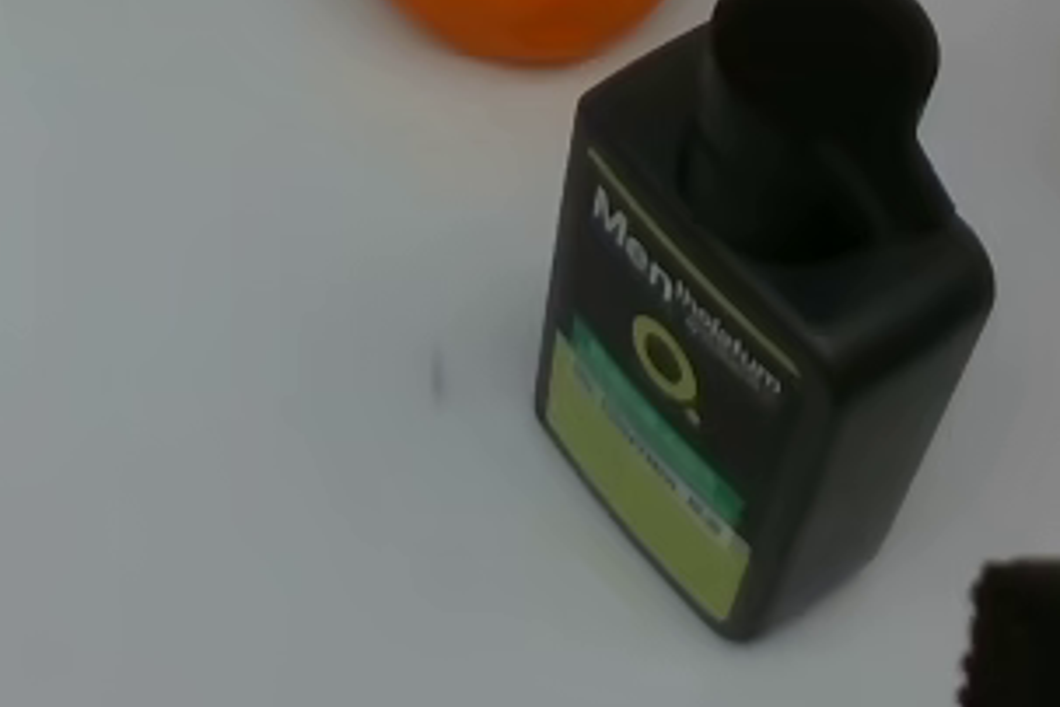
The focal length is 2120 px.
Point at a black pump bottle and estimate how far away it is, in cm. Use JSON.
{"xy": [767, 320], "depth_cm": 31.6}
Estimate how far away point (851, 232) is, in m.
0.311
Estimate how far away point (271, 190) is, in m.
0.446
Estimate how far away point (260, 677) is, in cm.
38.3
